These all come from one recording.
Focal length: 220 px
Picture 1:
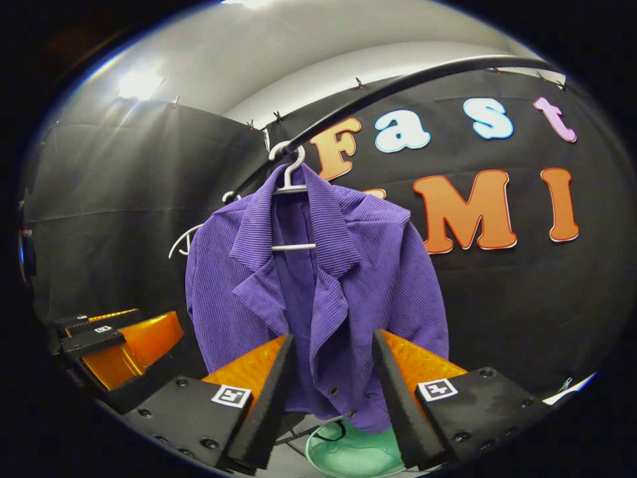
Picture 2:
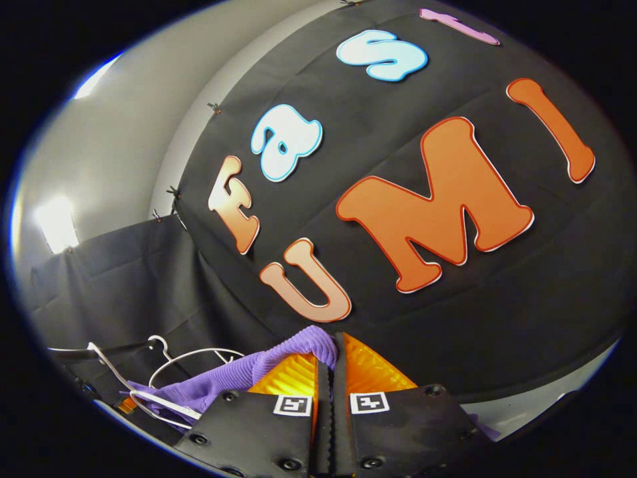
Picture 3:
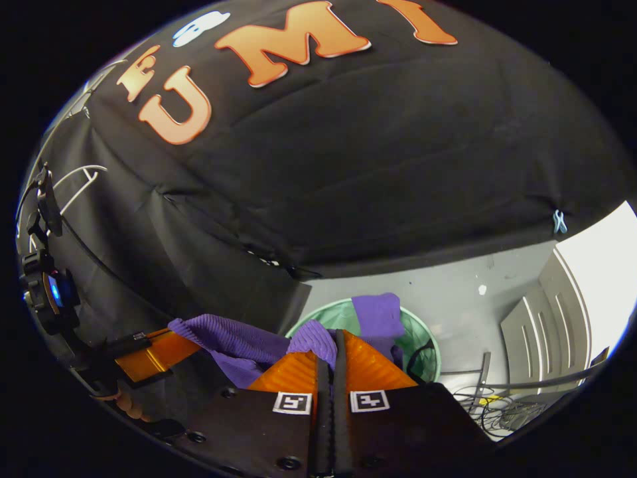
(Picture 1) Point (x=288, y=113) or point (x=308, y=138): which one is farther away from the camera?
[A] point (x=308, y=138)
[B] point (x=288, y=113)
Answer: B
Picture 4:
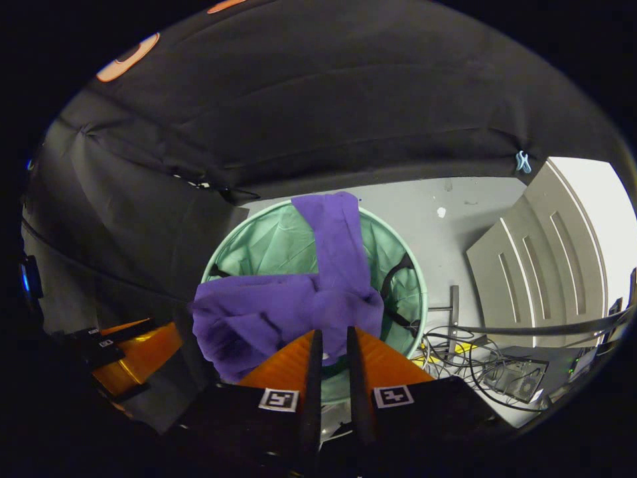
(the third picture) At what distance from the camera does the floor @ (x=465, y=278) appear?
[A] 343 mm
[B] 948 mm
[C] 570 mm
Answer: B
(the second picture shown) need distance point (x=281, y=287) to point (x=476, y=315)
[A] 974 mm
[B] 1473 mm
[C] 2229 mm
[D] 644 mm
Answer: D
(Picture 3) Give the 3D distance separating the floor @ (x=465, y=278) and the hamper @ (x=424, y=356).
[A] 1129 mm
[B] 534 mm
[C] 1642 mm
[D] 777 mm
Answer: D
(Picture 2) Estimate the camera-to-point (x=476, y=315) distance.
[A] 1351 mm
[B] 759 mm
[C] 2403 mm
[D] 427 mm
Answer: D
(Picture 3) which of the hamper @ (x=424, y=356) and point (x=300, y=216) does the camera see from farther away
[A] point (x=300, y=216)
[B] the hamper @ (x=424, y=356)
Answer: A
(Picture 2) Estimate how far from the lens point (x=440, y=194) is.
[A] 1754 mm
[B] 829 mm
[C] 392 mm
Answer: C
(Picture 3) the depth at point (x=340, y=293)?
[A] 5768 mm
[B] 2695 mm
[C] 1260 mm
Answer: C
